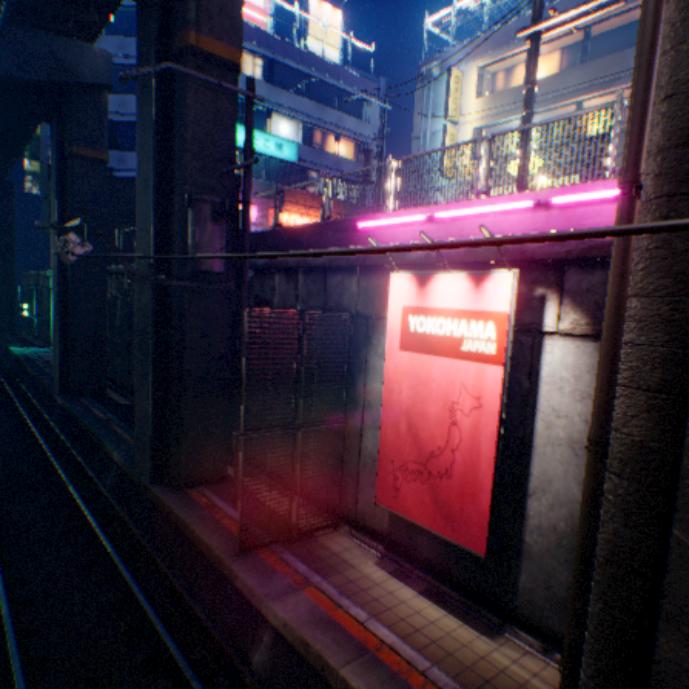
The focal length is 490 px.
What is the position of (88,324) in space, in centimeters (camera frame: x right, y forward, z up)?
(-1173, 2429, 83)

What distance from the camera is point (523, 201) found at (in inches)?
311

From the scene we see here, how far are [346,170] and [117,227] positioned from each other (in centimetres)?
1612

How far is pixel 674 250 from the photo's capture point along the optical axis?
3788 millimetres

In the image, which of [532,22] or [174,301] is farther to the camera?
[174,301]

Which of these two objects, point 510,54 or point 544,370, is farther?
point 510,54

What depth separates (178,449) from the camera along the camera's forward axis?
13258 mm

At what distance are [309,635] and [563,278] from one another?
6601 millimetres

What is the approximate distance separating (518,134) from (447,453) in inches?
224

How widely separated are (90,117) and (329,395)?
20.1 metres

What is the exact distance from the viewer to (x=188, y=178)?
12745 millimetres

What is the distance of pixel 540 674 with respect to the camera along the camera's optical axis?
6.56m

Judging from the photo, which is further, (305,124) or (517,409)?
(305,124)

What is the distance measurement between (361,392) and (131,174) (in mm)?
24980

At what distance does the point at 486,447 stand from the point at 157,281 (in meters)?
7.68

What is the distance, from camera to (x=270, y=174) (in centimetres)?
3460

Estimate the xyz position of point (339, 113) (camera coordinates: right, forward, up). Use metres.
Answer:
(-0.13, 36.60, 16.47)

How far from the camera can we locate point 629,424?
13.3 feet

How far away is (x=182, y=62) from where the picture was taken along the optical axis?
1260 cm

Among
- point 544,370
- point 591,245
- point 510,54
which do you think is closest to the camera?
point 591,245

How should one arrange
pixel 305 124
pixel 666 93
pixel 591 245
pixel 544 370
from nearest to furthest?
1. pixel 666 93
2. pixel 591 245
3. pixel 544 370
4. pixel 305 124

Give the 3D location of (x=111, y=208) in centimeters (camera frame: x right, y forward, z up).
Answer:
(-1309, 3012, 762)
